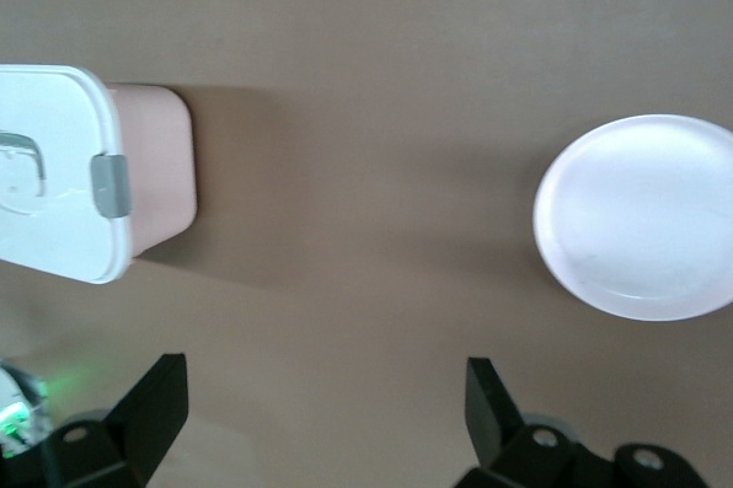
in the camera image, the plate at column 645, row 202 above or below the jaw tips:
Above.
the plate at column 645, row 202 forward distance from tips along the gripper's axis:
25.8cm.
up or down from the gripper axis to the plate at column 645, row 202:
Up.
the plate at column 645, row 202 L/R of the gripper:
Right.
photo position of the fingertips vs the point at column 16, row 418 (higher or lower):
Higher.
